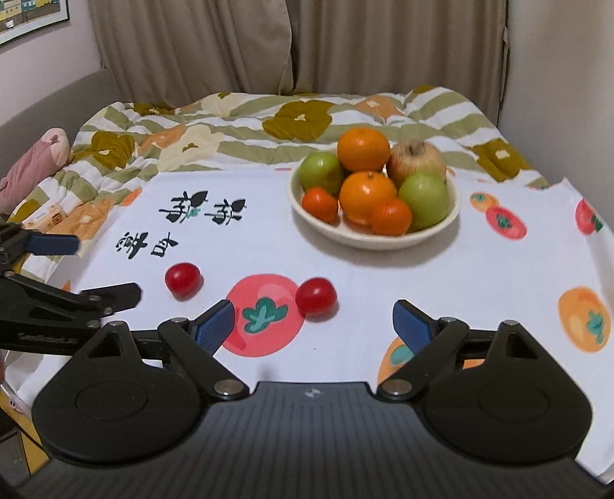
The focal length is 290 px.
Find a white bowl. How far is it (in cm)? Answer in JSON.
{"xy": [342, 234], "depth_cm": 25.1}
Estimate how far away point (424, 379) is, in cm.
5.9
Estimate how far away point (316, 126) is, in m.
0.883
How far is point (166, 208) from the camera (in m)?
0.358
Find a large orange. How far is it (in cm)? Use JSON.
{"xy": [361, 147], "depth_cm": 28.5}
